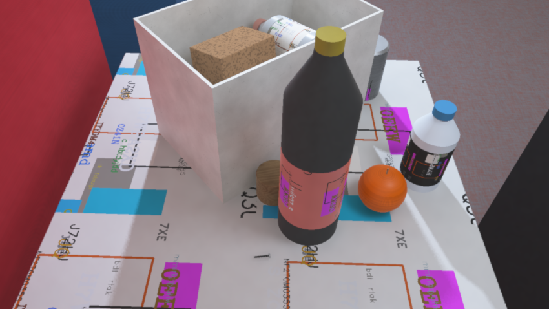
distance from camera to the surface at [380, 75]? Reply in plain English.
It's about 82.0 cm away.

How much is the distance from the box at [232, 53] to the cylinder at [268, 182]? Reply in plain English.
Somewhere around 19.0 cm.

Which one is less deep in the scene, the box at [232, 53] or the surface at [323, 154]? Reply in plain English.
That's the surface at [323, 154].

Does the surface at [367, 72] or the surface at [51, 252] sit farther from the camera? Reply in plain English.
The surface at [367, 72], it's more distant.

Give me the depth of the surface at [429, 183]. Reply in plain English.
Depth: 68.7 cm.

